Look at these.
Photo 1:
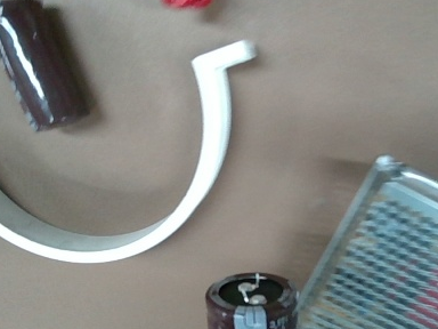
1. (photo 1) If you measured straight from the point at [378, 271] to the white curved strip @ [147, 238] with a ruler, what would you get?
Around 12.4 centimetres.
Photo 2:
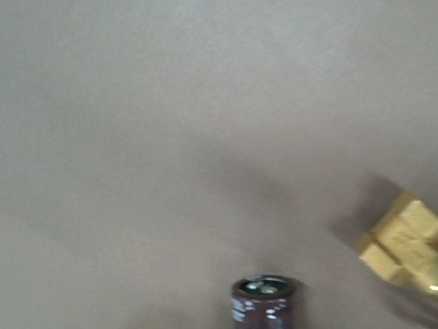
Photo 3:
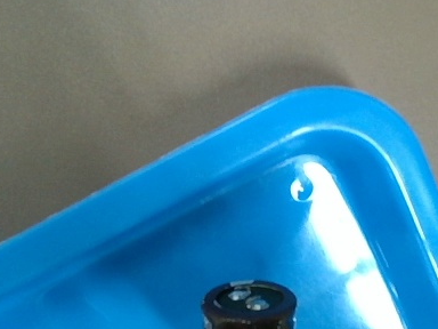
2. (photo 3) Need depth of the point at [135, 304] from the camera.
It's 17.2 centimetres away.
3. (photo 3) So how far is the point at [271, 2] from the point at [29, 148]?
That's roughly 9.9 centimetres.
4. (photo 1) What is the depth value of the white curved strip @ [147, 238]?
Roughly 24.6 centimetres from the viewpoint.
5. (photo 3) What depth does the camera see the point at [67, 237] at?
The point at [67, 237] sits about 13.7 centimetres away.
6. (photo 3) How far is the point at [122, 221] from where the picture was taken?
Somewhere near 13.6 centimetres.
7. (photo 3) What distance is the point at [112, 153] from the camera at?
Its depth is about 16.6 centimetres.
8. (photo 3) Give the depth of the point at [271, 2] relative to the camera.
Roughly 15.8 centimetres from the viewpoint.
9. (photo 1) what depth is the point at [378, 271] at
Roughly 21.1 centimetres from the viewpoint.
